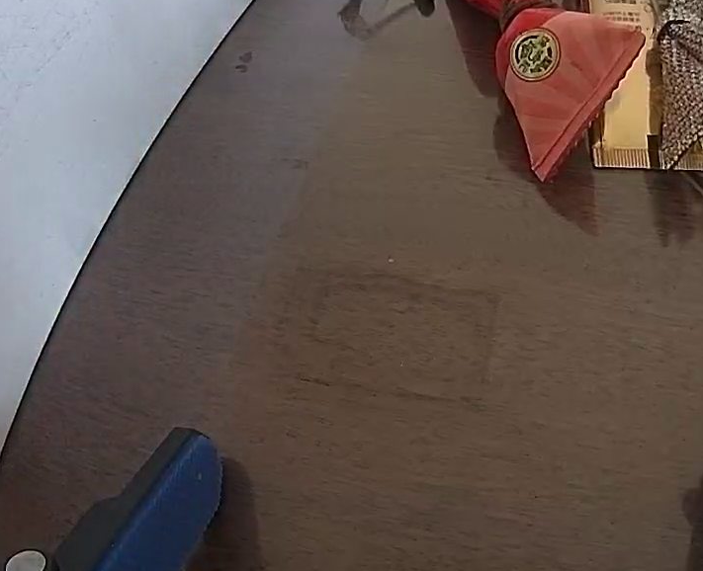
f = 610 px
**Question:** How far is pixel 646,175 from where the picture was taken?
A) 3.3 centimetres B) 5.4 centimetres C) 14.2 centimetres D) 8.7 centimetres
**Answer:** C

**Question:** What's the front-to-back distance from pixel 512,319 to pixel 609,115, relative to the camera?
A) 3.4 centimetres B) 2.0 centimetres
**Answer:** B

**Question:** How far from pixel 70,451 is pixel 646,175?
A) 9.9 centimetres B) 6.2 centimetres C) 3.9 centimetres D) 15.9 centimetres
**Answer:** D

